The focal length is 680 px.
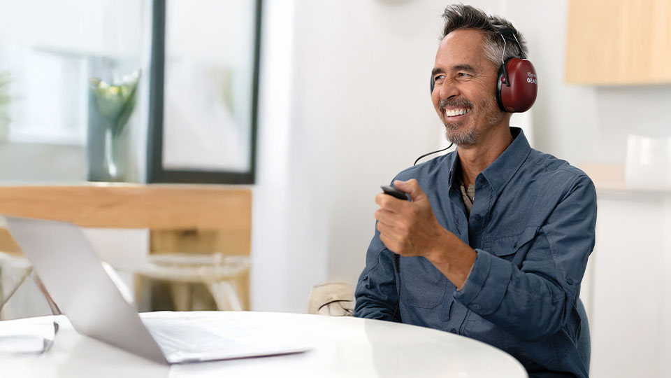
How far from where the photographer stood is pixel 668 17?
2512 millimetres

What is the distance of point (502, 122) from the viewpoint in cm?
158

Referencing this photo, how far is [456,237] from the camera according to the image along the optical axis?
1.10 meters

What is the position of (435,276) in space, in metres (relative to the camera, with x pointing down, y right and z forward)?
(0.18, 0.21, 1.40)

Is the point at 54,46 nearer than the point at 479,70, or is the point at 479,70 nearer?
the point at 479,70

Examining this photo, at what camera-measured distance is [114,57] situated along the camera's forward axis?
2.87 metres

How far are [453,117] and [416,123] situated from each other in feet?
5.56

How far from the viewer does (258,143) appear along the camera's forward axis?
3127 mm

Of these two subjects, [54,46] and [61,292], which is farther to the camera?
[54,46]

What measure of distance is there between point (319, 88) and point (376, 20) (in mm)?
450

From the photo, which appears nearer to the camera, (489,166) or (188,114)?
(489,166)

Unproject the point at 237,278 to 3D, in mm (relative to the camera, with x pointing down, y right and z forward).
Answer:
(391, -425, 2939)

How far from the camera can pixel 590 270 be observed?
2561 mm

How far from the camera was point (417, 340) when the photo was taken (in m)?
1.01

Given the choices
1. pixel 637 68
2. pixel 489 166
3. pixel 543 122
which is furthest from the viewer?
pixel 543 122

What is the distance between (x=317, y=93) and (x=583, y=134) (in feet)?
3.92

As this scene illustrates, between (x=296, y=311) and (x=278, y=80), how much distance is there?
103 cm

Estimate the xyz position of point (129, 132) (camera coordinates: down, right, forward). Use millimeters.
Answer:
(-240, -877, 2877)

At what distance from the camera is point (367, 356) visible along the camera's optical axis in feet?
2.98

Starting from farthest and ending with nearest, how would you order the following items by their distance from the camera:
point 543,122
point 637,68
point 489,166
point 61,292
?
point 543,122 → point 637,68 → point 489,166 → point 61,292

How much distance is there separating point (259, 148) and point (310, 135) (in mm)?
283

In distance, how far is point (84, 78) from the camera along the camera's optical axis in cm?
281

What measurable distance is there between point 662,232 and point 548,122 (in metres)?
0.89
